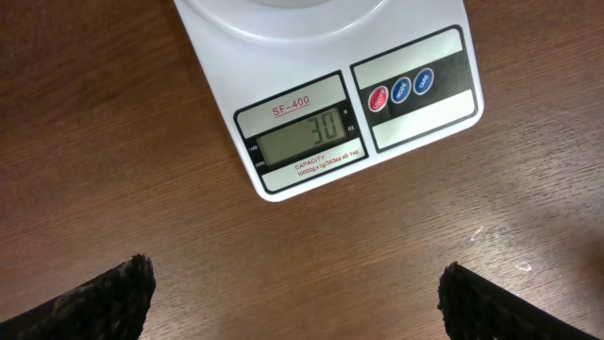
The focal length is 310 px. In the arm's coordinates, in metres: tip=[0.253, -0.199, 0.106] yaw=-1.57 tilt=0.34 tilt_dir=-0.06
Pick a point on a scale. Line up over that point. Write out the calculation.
Scale: pixel (343, 76)
Spot straight below the gripper: (297, 200)
Error right in the picture ~ 0.026 m
Error up in the picture ~ 0.079 m
Picture right, in the arm's axes = (cos(yaw), sin(yaw)) = (cos(-1.57), sin(-1.57)) = (0.001, -1.000)
Picture up, in the arm's axes = (-sin(yaw), cos(yaw)) = (1.000, 0.001)
Move = error right * picture right + error up * picture up = 0.026 * (0.001, -1.000) + 0.079 * (1.000, 0.001) = (0.079, -0.026) m
New position = tip + move = (0.253, -0.199) + (0.079, -0.026) = (0.332, -0.225) m
Distance to move = sqrt(0.079**2 + (-0.026)**2) = 0.083 m
Lined up to begin with (within 0.02 m)? 0.083 >= 0.02, so no
